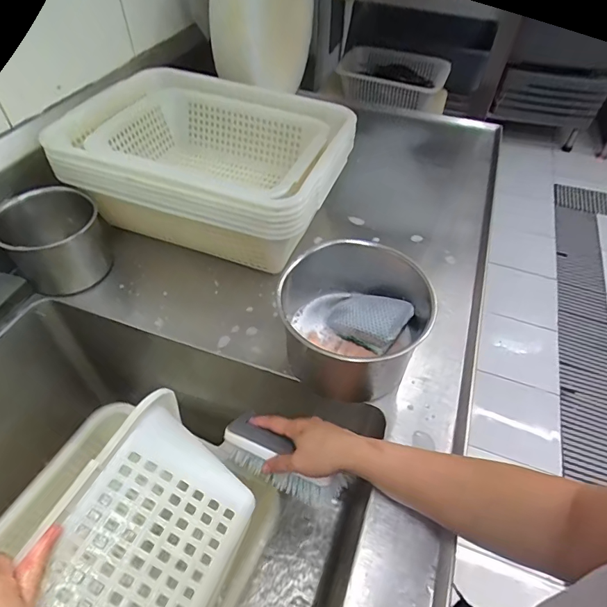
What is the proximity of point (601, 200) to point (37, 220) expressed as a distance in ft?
7.78

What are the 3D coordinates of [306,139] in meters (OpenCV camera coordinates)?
(0.005, -0.280, 0.723)

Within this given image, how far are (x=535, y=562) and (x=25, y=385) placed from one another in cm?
68.7

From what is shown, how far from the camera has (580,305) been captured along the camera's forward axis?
5.686ft

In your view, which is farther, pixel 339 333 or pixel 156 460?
pixel 339 333

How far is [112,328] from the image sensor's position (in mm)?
614

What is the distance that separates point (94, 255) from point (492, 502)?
0.59m

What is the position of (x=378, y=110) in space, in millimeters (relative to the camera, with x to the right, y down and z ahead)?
(186, -477, 1045)

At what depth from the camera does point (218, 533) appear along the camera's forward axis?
0.34m

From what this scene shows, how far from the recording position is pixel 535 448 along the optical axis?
1.60m

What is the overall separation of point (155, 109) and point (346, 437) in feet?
2.13

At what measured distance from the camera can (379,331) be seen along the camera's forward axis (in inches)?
19.89

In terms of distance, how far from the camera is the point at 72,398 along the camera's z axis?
0.73 metres

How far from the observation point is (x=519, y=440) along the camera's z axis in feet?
5.25

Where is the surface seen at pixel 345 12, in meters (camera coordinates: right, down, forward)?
(0.238, -1.650, 2.402)

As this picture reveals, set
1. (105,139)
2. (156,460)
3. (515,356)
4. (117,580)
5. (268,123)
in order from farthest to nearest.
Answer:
1. (515,356)
2. (268,123)
3. (105,139)
4. (156,460)
5. (117,580)

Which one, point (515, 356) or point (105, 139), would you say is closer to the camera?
point (105, 139)

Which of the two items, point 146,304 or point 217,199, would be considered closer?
point 217,199

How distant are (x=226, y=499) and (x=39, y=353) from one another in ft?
1.49

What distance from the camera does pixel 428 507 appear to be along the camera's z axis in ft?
1.33

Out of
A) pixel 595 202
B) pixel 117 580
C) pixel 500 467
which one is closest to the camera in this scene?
pixel 117 580

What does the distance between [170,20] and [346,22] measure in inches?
76.40

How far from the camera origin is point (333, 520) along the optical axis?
762 millimetres
